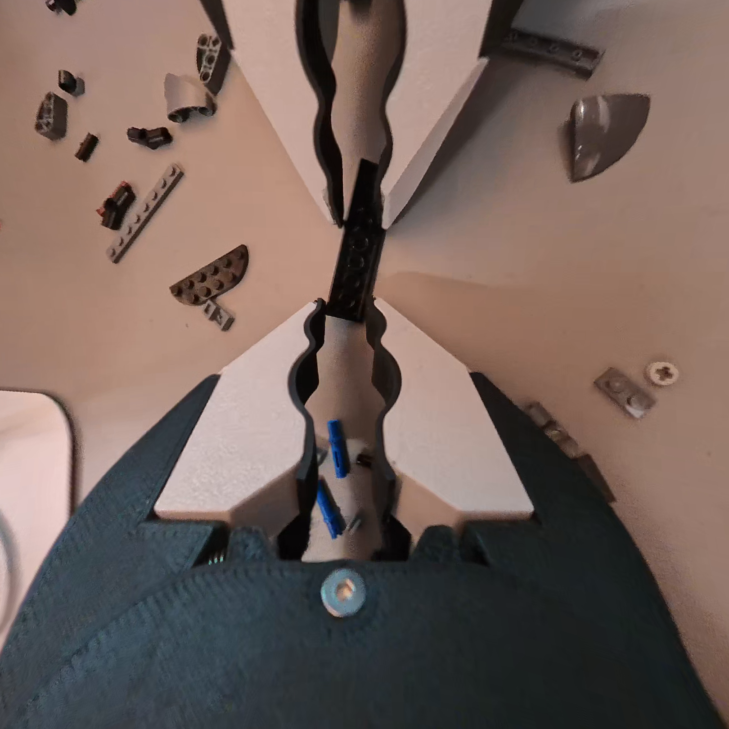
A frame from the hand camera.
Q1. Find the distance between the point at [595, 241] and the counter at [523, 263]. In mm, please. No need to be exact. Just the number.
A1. 24

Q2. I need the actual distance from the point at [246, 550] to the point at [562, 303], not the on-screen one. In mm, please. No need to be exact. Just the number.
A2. 129

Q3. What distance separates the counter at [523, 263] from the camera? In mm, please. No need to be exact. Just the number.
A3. 137

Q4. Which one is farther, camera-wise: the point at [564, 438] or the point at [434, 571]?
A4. point at [564, 438]

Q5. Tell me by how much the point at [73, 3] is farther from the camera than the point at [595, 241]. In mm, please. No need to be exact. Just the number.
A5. 63

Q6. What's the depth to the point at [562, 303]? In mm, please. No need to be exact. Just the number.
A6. 134

